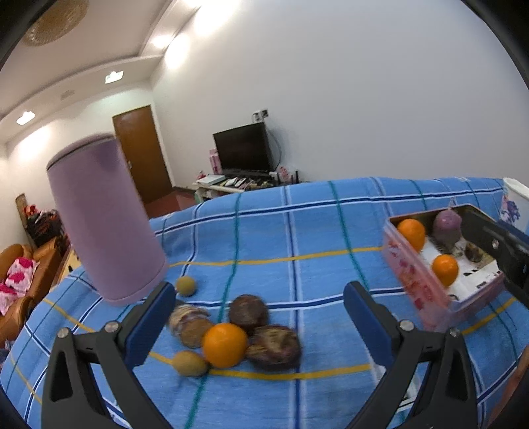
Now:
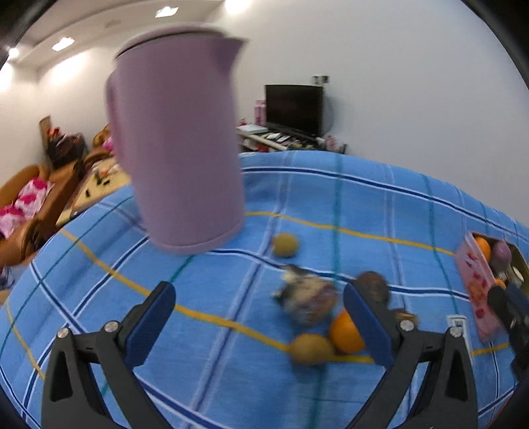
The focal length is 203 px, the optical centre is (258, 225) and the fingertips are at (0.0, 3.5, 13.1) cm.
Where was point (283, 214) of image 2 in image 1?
[193, 260]
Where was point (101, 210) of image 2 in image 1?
[69, 280]
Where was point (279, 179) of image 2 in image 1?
[190, 231]
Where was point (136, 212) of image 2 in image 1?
[93, 279]
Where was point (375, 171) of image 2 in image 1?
[272, 198]
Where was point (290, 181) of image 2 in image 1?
[197, 231]
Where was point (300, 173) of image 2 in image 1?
[203, 222]
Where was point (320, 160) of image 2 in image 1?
[221, 204]
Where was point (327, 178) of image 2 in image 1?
[226, 219]
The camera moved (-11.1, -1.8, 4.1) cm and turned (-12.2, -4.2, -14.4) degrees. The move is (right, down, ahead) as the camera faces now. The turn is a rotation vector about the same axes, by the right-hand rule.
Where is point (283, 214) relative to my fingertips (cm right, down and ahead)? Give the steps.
Same point in image 1: (193, 260)
Lens distortion: small
With the camera's turn undone = (193, 260) rotated by (12.2, 4.2, 14.4) degrees = (208, 202)
Disparity in x = 208 - 283 = -75 px
Pixels from centre = 208 - 258 = -50 px
Depth = (focal length * move right - pixels from centre * move ahead) / disparity = (203 * (-11.1) - (-50) * 4.1) / (-75) = (-2253.3 - (-205)) / (-75) = -2048.3 / (-75) = 27.3 cm
Right of the camera = (x - centre x) * depth / focal length = (283 - 258) * 27.3 / 203 = 3.4 cm
Down from the camera = (y - centre y) * depth / focal length = (214 - 225) * 27.3 / 203 = -1.5 cm
From the fingertips = (right, down, depth) - fingertips = (3.4, -1.5, 27.3) - (0.0, 3.5, 13.1) = (3.4, -5.0, 14.2) cm
Between the fingers? no
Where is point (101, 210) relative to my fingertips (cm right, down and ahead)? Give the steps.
Same point in image 1: (69, 280)
Lens distortion: too large to triangulate
Depth by eye ~ 23.5 cm
Right of the camera ~ -23.5 cm
Down from the camera ~ -2.3 cm
From the fingertips = (right, down, depth) - fingertips = (-23.5, -2.3, 23.5) - (0.0, 3.5, 13.1) = (-23.5, -5.8, 10.4) cm
Between the fingers? no
